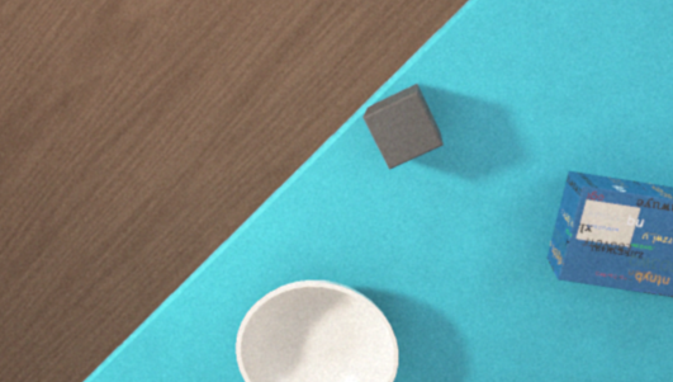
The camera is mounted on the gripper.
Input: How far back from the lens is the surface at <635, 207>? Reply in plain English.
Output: Roughly 32.6 cm.
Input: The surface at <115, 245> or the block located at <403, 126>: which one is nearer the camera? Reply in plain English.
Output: It's the block located at <403, 126>.
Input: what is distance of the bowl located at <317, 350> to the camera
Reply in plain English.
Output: That's 42.6 cm.
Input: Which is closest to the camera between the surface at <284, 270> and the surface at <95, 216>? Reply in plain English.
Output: The surface at <284, 270> is closer to the camera.
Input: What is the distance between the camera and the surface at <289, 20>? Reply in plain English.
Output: The depth is 105.0 cm.
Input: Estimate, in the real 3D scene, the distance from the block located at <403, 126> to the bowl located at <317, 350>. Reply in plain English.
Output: Roughly 19.7 cm in a straight line.
